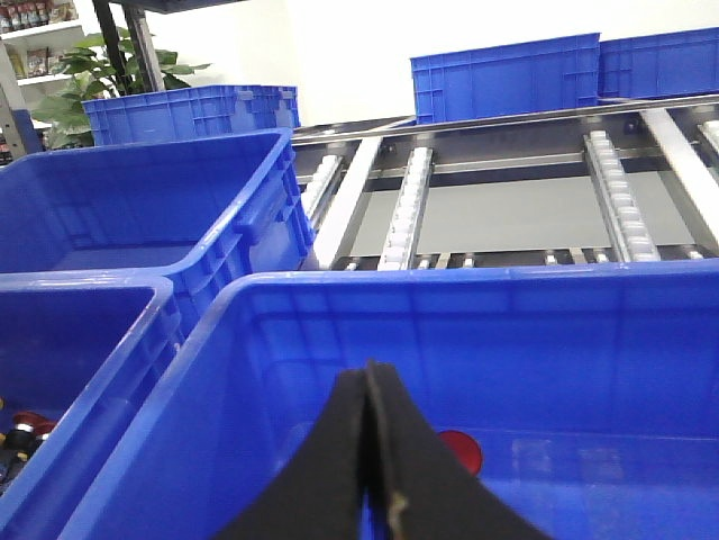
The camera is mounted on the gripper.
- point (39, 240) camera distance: 82.8 centimetres
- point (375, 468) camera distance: 9.2 centimetres
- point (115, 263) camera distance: 82.2 centimetres
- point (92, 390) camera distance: 35.5 centimetres
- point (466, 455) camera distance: 36.7 centimetres
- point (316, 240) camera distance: 77.2 centimetres
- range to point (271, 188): 62.6 centimetres
